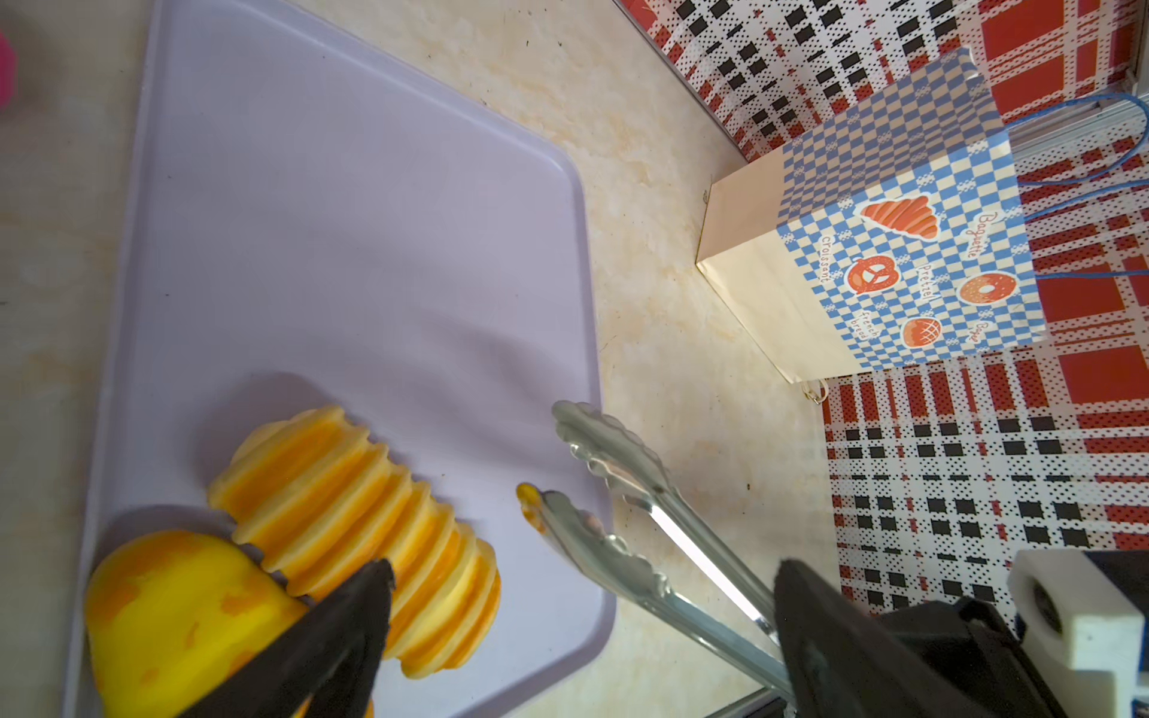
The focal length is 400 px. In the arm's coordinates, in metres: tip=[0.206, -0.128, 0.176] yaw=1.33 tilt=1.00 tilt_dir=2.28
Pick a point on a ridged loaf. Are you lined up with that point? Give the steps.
Ridged loaf: pixel (347, 497)
Going straight down, the gripper lands at: (391, 536)
Gap right in the picture ~ -0.019 m
Gap up in the picture ~ 0.016 m
Picture right, in the arm's axes = (cos(yaw), sin(yaw)) = (cos(1.33), sin(1.33)) = (0.238, 0.971)
Picture up, in the arm's axes = (-sin(yaw), cos(yaw)) = (-0.971, 0.238)
Move = gap right * picture right + gap up * picture up = -0.019 * (0.238, 0.971) + 0.016 * (-0.971, 0.238) = (-0.020, -0.015) m
Goal = tip + move = (0.206, -0.128) + (-0.020, -0.015) = (0.186, -0.143) m
Length of the move = sqrt((-0.020)**2 + (-0.015)**2) = 0.025 m
Lined up (within 0.02 m)? 0.025 >= 0.02, so no
